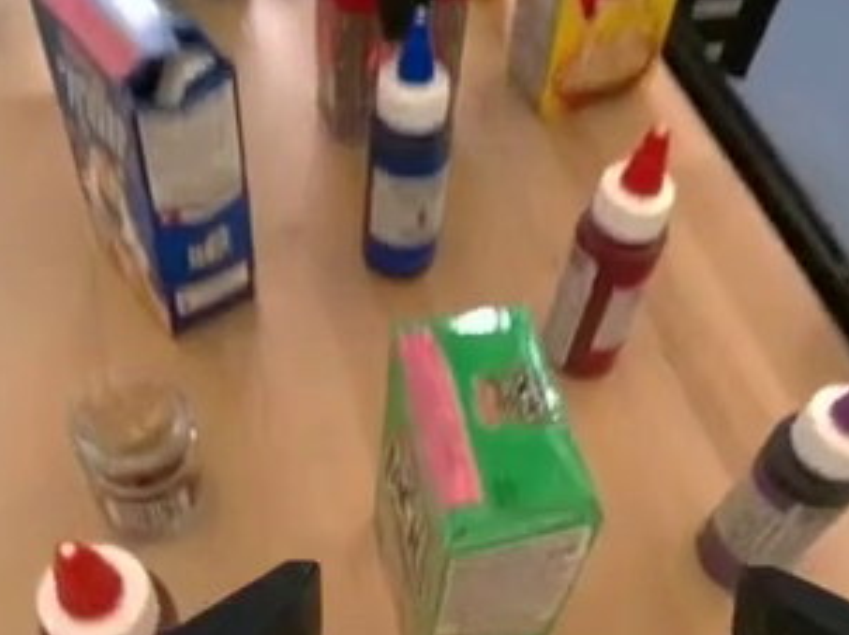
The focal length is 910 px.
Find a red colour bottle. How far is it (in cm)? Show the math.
Location: (614, 254)
Edges: (573, 233), (654, 266)
Size in pixels = √((654 − 573)² + (266 − 233)²) = 87 px
True size ≈ 3.3 cm
Depth = focal length × true size ÷ size in pixels = 910 × 3.3 ÷ 87 = 34.5 cm
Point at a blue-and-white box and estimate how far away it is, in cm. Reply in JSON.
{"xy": [153, 141], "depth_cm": 29.8}
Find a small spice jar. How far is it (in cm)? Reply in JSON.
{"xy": [136, 453], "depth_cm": 29.5}
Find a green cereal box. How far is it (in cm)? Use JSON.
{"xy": [484, 493], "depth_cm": 22.0}
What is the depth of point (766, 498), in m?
0.305
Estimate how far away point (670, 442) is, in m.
0.386
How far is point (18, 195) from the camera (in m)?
0.419
